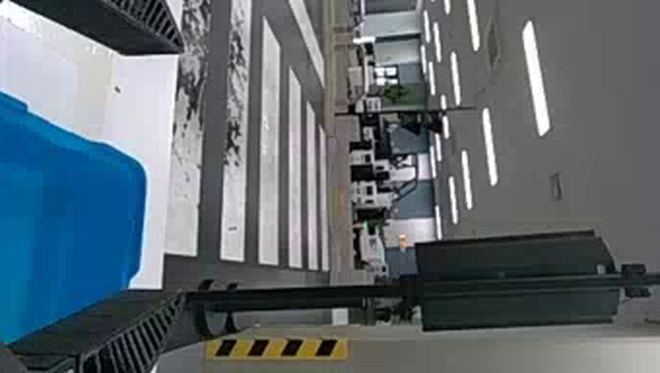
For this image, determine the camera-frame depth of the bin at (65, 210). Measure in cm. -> 44 centimeters
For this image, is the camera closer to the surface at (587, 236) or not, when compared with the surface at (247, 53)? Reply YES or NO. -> YES
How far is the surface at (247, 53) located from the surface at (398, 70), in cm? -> 427 centimeters
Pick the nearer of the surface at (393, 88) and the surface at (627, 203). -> the surface at (627, 203)
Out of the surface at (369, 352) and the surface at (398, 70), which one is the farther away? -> the surface at (398, 70)
